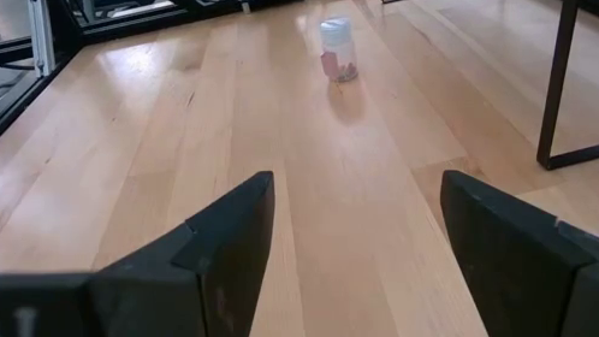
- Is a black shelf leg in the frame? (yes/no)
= yes
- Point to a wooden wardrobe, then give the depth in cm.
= wooden wardrobe not found
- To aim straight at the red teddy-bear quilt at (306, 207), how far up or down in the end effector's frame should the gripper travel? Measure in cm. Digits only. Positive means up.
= not found
